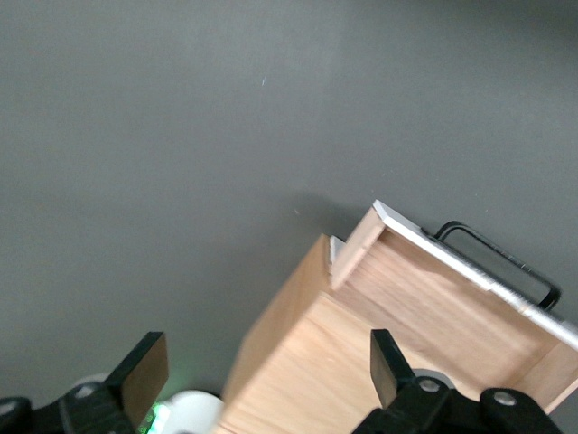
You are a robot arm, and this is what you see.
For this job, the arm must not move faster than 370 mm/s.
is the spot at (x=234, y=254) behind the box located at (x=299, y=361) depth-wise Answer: yes
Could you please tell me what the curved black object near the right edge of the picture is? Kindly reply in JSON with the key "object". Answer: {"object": "handle"}
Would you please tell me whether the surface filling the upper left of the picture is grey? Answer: Yes, that surface is grey.
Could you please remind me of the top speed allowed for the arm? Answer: 370 mm/s.
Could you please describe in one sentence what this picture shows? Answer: A small light-wood cabinet with its empty drawer pulled open sits on a plain grey surface, with the dark fingers of a gripper at the bottom of the view.
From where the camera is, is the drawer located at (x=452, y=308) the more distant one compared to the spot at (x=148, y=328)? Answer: no
